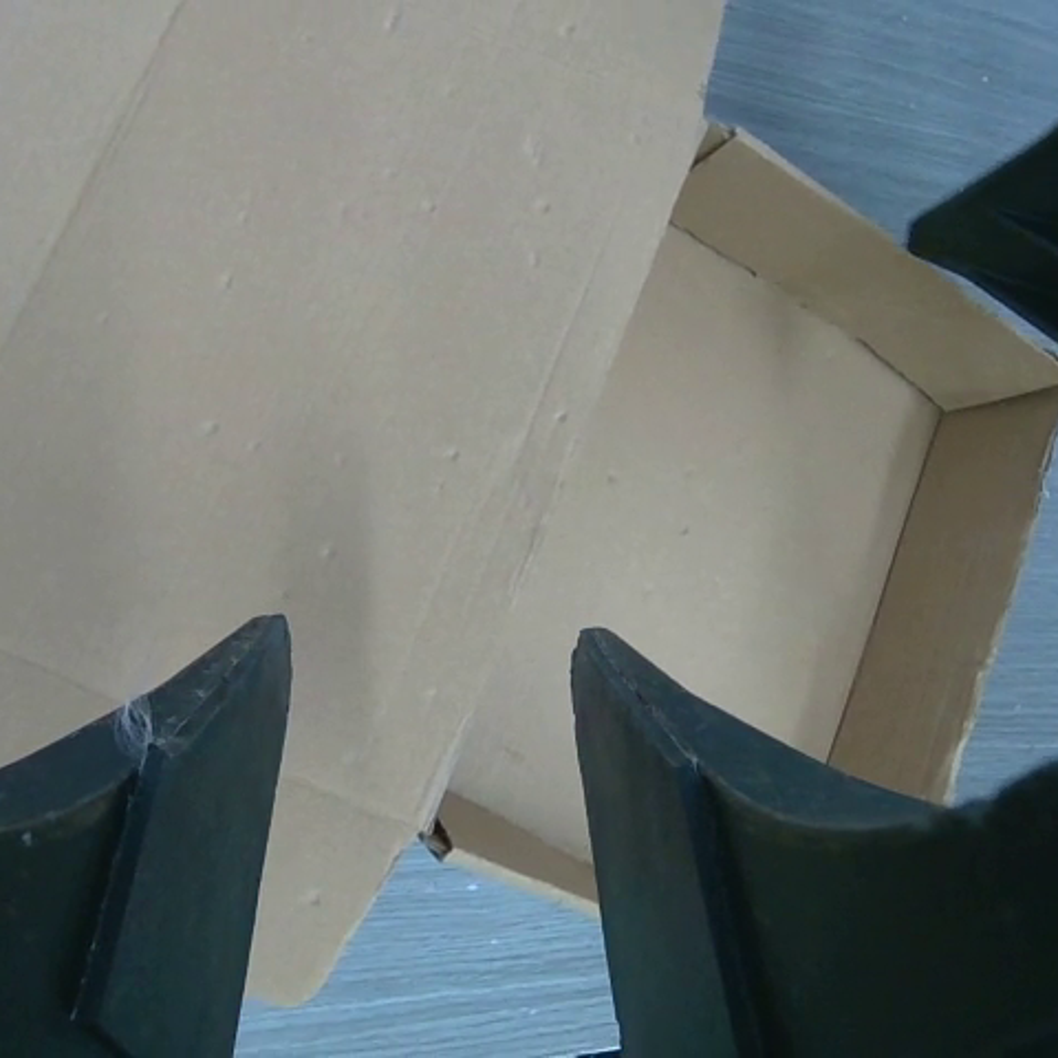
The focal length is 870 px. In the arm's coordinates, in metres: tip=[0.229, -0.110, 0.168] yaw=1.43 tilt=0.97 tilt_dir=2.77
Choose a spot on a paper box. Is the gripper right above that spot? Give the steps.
Paper box: at (794, 508)
Spot straight below the gripper: (279, 603)
Gap right in the picture ≈ 0.218 m
Gap up in the picture ≈ 0.041 m
Picture right, in the arm's axes = (cos(yaw), sin(yaw)) = (cos(1.43), sin(1.43)) = (0.140, 0.990)
Picture up, in the arm's axes = (-sin(yaw), cos(yaw)) = (-0.990, 0.140)
Move = gap right × picture right + gap up × picture up = 0.218 × (0.140, 0.990) + 0.041 × (-0.990, 0.140) = (-0.010, 0.222) m
New position = tip + move = (0.229, -0.110) + (-0.010, 0.222) = (0.219, 0.112) m
Length of the move = √((-0.010)² + 0.222²) = 0.222 m
Lined up (within 0.02 m)? 0.222 ≥ 0.02, so no
